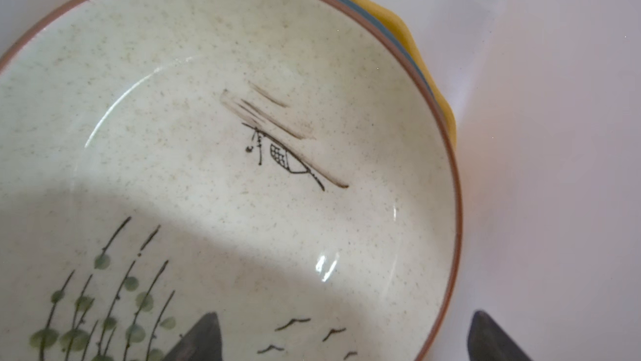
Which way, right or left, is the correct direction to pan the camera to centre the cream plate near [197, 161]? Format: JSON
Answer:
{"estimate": "left"}
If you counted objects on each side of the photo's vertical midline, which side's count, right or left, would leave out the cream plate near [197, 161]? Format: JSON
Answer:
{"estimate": "right"}
